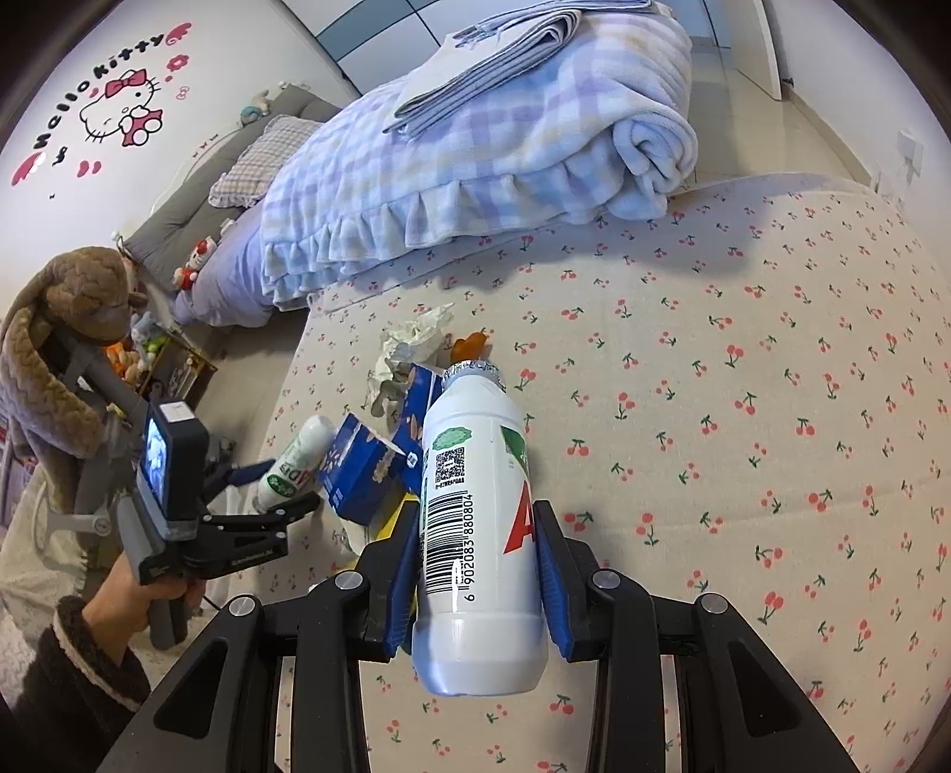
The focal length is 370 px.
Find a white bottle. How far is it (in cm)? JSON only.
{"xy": [480, 634], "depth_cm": 7.8}
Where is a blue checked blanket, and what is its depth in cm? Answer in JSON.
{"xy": [589, 132], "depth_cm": 18.5}
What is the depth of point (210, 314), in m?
1.116
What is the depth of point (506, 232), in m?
0.329
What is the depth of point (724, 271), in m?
0.224
